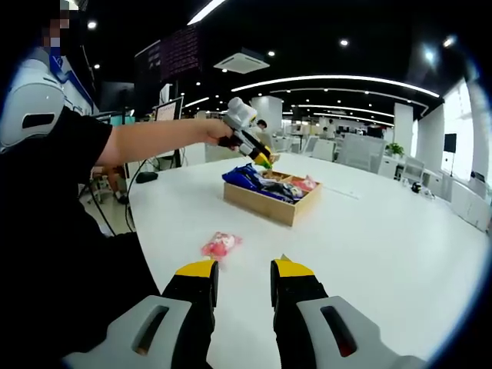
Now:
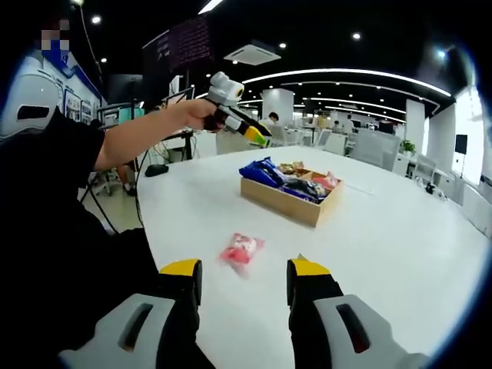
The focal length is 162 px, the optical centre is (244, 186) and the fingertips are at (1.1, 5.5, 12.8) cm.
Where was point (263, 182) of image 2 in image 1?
[243, 186]
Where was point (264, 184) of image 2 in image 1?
[244, 188]
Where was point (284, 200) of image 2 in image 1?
[262, 201]
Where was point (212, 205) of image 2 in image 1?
[197, 208]
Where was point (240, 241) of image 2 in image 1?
[220, 237]
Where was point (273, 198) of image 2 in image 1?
[252, 200]
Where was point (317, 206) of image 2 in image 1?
[293, 206]
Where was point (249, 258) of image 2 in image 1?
[227, 251]
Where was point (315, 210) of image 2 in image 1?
[290, 210]
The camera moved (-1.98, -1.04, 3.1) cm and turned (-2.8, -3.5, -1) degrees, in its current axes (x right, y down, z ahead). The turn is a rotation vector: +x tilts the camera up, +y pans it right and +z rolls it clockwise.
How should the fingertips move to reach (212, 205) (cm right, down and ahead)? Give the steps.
Match in image 1: (197, 208)
Lens distortion: small
Corrected for the turn = (197, 208) rotated by (2.8, 3.5, 1) degrees = (207, 199)
Shift in y = 199 - 205 = -6 px, too small to triangulate
Depth ≈ 35.7 cm
Right of the camera = (x - centre x) × depth / focal length = (212 - 244) × 35.7 / 162 = -7.1 cm
Down from the camera = (y - centre y) × depth / focal length = (205 - 186) × 35.7 / 162 = 4.2 cm
Offset = (right, down, depth) - fingertips = (-7.1, 4.2, 35.7) - (1.1, 5.5, 12.8) = (-8.2, -1.3, 22.9) cm
Would the fingertips close on that exact spot? no
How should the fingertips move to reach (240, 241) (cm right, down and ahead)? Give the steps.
Match in image 1: (220, 237)
Lens distortion: small
Corrected for the turn = (220, 237) rotated by (2.8, 3.5, 1) degrees = (230, 228)
Shift in y = 228 - 241 = -13 px
Pixels from centre = 228 - 186 = 42 px
Depth = (focal length × move down - pixels from centre × move ahead) / shift = (162 × (-1.04) - 42 × 3.1) / (-13) = (-168.48 - 130.2) / (-13) = -298.68 / (-13) = 23.0 cm
Right of the camera ≈ -0.6 cm
Down from the camera ≈ 8.0 cm
Offset = (right, down, depth) - fingertips = (-0.6, 8.0, 23.0) - (1.1, 5.5, 12.8) = (-1.7, 2.5, 10.2) cm
Would the fingertips close on that exact spot? no
